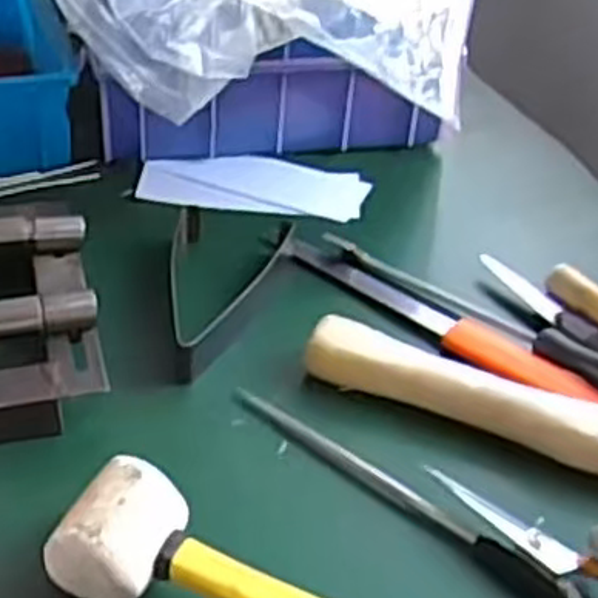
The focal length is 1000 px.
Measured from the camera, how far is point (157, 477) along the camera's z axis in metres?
0.484

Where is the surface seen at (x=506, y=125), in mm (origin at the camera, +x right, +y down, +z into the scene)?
(172, -146, 858)

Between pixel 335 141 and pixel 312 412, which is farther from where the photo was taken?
pixel 335 141

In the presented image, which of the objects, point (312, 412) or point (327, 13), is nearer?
point (312, 412)

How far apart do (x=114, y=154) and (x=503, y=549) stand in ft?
1.439

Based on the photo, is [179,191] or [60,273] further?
[179,191]

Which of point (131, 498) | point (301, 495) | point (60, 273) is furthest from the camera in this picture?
point (60, 273)

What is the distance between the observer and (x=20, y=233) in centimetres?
62.8

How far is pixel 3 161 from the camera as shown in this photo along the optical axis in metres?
0.755

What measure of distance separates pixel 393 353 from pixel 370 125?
0.276 m

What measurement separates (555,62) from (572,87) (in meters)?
0.043

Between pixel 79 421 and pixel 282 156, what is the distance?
1.073 ft

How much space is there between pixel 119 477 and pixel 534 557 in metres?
0.207

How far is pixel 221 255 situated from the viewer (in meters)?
0.711

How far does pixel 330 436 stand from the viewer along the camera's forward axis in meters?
0.571

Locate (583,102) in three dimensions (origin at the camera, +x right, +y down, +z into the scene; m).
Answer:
(0.398, -0.277, 1.449)

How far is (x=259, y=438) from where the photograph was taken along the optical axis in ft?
1.871

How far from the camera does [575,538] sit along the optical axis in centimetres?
54.7

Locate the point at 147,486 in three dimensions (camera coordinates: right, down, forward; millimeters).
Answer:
(-73, 90, 477)

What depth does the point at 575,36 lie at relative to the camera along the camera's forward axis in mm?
1421

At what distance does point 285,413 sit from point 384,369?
63 millimetres

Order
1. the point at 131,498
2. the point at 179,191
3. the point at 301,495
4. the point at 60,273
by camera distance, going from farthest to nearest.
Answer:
1. the point at 179,191
2. the point at 60,273
3. the point at 301,495
4. the point at 131,498

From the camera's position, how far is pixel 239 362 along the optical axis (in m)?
0.621
